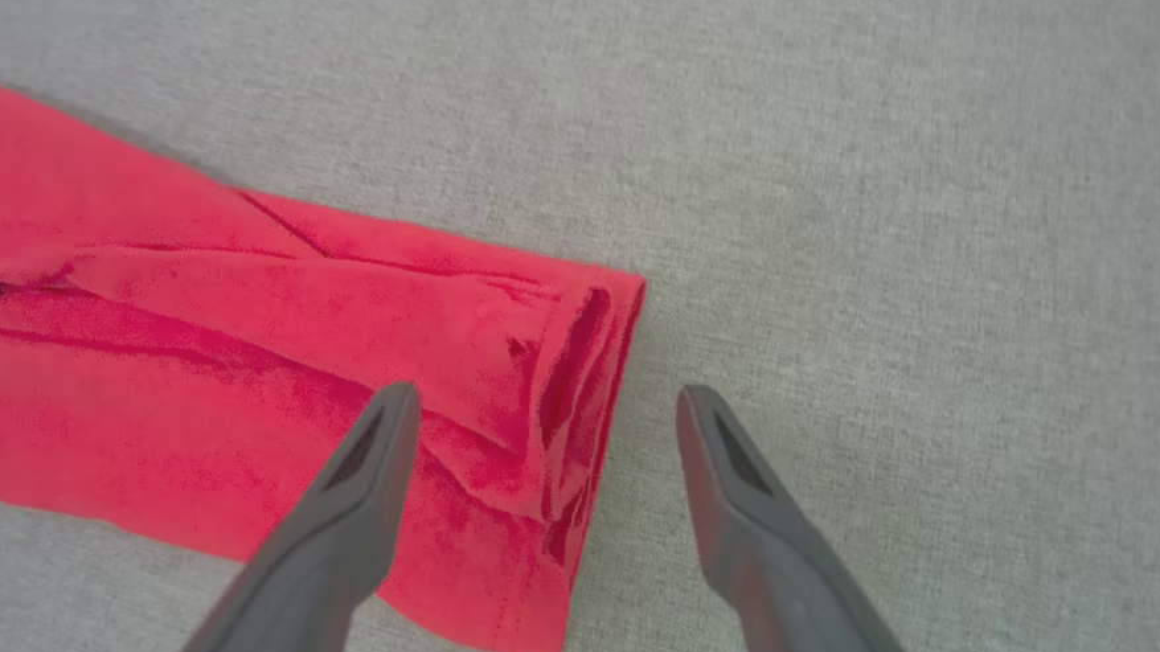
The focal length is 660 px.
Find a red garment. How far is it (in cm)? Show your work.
Pixel: (101, 333)
Opposite edges: (64, 511), (169, 162)
Size in pixels = √((169 - 64)² + (511 - 162)²) = 364 px
True size ≈ 10.9 cm
Distance from the camera = focal length × true size / size in pixels = 660 × 10.9 / 364 = 19.8 cm
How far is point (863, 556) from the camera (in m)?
0.17
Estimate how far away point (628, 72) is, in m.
0.22
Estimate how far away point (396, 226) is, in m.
0.20
